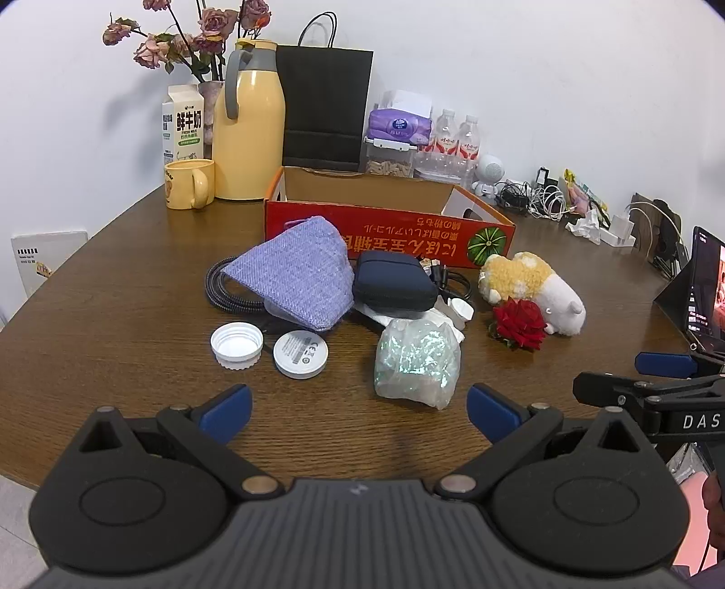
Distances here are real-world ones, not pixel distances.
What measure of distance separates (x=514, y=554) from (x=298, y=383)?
0.700 ft

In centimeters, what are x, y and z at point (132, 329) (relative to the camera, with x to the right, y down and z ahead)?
(-20.8, 2.4, 25.8)

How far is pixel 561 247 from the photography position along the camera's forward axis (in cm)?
63.0

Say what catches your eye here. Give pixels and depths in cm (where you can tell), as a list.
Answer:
- open orange cardboard box [390, 231]: 40.3 cm
- wooden table [113, 290]: 30.1 cm
- woven lilac pouch [295, 277]: 26.1 cm
- crinkled iridescent plastic bag [417, 363]: 20.8 cm
- dark zip case [392, 286]: 27.8 cm
- coiled cable [218, 290]

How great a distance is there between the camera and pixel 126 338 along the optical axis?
0.247 meters

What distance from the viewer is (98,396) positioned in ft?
0.622

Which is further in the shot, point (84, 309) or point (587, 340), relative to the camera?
point (587, 340)

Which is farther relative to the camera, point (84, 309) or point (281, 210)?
point (281, 210)

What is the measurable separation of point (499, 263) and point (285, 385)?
0.255 metres

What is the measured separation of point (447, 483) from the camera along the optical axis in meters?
0.061

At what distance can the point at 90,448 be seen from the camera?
0.064 metres

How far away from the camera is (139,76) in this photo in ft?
1.930

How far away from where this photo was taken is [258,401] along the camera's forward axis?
0.220m

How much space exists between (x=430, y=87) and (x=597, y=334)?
70.5cm

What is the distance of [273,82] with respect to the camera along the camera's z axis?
19.97 inches

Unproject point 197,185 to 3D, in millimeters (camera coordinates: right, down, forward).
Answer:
(-263, -190, 481)

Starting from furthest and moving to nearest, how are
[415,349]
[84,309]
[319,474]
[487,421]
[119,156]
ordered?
[119,156]
[84,309]
[415,349]
[319,474]
[487,421]

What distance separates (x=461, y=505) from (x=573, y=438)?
5.0 centimetres
